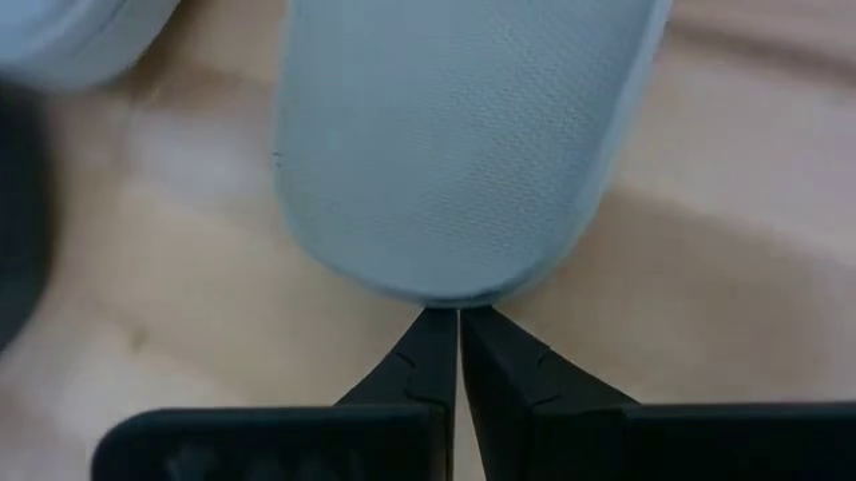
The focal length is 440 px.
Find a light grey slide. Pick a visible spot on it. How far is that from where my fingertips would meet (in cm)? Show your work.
Where the fingertips would meet: at (468, 314), depth ~ 10.9 cm
Light grey slide: at (456, 104), depth ~ 10.1 cm
Ahead = object depth - fingertip depth = 10.1 - 10.9 = -0.8 cm
Right of the fingertips ~ -0.3 cm
Down from the fingertips ~ -5.0 cm
Total distance = sqrt(ahead**2 + right**2 + down**2) = sqrt((-0.8)**2 + (-0.3)**2 + (-5.0)**2) = 5.1 cm
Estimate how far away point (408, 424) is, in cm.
3.5
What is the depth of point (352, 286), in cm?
12.4
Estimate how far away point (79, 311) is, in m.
0.152
